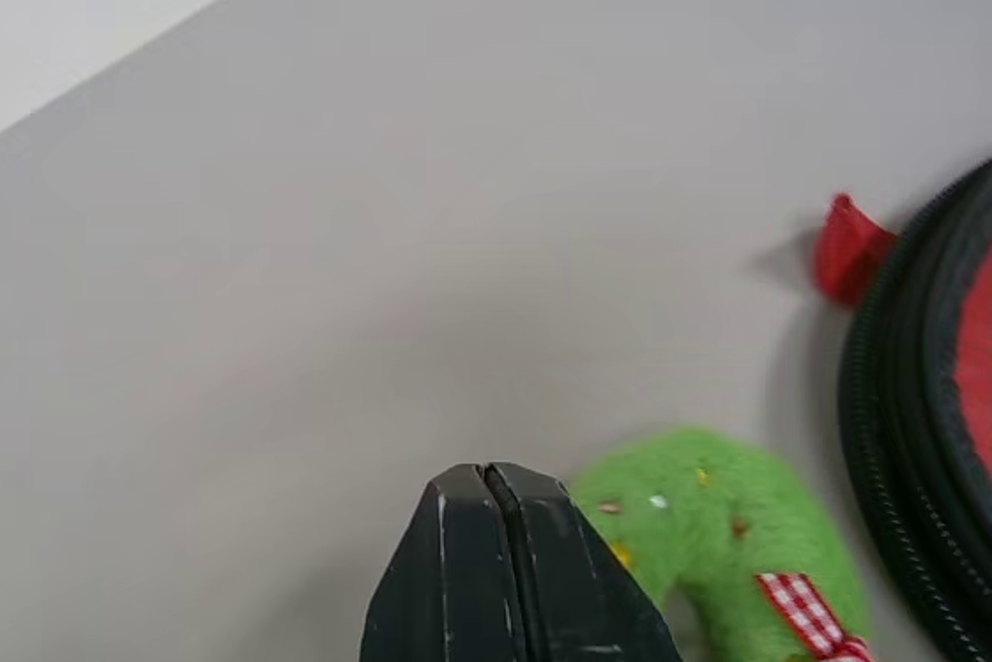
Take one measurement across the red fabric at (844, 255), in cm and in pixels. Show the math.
Physical span ≈ 1.9 cm
Endpoints: (824, 292), (867, 216)
Apparent span = sqrt((867 - 824)^2 + (292 - 216)^2) = 87 px
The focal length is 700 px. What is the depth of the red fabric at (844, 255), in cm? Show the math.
Depth = focal length * physical span / apparent span = 700 * 1.9 / 87 = 15.3 cm
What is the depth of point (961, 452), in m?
0.121
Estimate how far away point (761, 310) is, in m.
0.172
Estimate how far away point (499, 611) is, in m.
0.065
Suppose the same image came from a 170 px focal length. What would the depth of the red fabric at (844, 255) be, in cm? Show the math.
Depth = focal length * physical span / apparent span = 170 * 1.9 / 87 = 3.7 cm
